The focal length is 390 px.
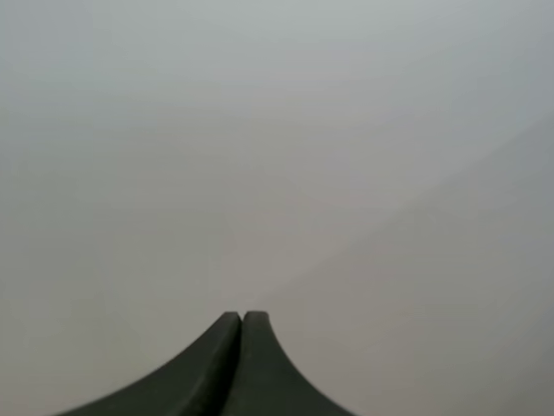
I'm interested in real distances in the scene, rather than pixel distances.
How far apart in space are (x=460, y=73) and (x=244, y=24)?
0.584 ft

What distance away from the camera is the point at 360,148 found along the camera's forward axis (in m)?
0.338

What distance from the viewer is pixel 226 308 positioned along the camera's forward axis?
1.316 ft

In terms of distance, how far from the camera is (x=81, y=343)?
0.424m

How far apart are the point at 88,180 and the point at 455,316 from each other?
38.6cm

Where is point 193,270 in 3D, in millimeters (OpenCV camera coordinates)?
(-83, 62, 387)

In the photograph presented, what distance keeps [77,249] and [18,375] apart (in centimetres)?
19.3

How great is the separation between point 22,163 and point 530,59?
0.443m

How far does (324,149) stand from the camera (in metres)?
0.340

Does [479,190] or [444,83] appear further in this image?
[479,190]

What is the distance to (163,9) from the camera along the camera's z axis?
30.6cm

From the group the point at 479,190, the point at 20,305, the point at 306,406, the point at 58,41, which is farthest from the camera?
the point at 20,305

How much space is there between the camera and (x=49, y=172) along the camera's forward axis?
356 mm

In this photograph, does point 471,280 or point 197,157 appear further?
point 471,280

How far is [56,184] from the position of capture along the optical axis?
1.179 feet

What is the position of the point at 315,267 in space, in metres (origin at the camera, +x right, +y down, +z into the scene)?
(0.038, 0.058, 0.381)

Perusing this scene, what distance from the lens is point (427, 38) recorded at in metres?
0.307

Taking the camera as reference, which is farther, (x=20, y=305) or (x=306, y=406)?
(x=20, y=305)

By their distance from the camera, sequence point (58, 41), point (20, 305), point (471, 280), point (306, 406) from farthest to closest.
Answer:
point (20, 305), point (471, 280), point (58, 41), point (306, 406)

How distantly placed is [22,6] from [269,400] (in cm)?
36.5

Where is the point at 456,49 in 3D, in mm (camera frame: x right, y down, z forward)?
(143, -127, 309)

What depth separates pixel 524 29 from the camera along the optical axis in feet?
0.993

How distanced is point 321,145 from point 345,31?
92 millimetres
